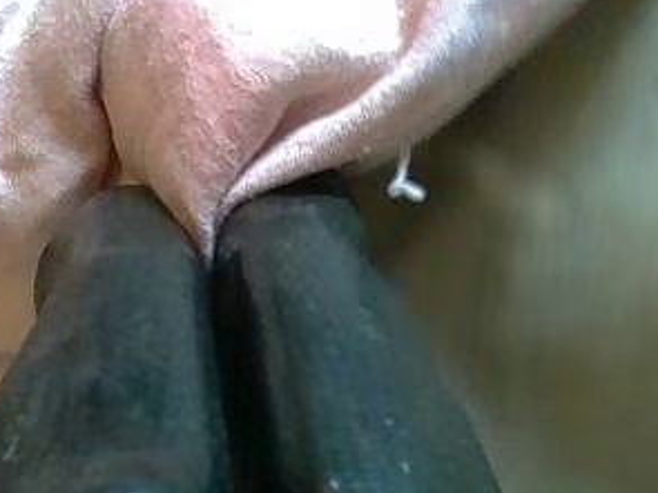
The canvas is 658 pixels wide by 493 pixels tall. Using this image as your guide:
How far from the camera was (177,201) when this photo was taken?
8.2cm

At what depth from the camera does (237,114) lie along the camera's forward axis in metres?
0.081

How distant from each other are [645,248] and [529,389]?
21 millimetres

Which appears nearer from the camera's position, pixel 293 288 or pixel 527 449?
pixel 293 288

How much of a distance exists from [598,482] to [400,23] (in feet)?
0.218

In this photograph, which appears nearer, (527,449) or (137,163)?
(137,163)

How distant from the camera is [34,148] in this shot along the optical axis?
0.309 ft

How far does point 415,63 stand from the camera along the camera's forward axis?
0.092 m

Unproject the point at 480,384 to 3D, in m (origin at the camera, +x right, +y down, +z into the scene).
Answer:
(0.018, 0.017, 0.114)

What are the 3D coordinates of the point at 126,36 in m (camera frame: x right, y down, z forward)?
(-0.021, -0.021, 0.088)

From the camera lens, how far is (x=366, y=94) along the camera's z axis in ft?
0.294

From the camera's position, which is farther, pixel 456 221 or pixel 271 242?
pixel 456 221

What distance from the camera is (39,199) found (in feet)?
0.306

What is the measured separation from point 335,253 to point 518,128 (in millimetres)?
33

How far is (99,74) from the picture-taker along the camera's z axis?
92 mm

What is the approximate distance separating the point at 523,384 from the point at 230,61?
58 mm

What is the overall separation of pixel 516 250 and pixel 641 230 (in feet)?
0.048

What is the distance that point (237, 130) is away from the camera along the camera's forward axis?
8.1 centimetres

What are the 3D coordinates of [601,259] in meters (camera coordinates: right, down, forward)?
(0.031, 0.002, 0.110)

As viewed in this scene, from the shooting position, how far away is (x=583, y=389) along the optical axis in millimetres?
115
